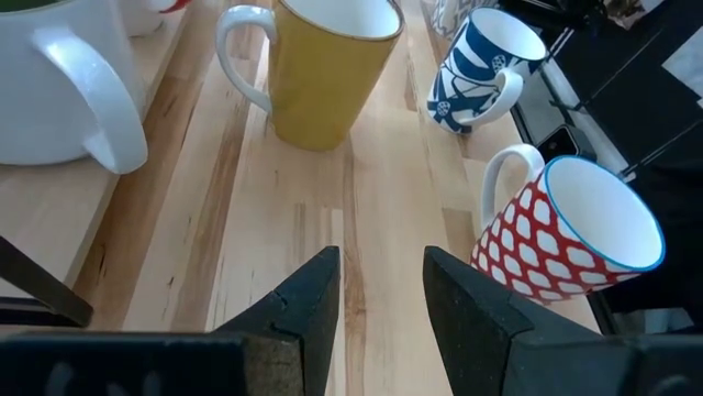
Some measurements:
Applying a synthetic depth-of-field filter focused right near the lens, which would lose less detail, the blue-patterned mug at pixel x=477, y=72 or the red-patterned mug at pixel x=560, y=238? The red-patterned mug.
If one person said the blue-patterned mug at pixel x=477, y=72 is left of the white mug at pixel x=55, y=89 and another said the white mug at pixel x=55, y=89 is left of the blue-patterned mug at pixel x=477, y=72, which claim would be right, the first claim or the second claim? The second claim.
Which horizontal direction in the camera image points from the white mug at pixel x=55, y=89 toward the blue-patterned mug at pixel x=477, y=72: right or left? Right.
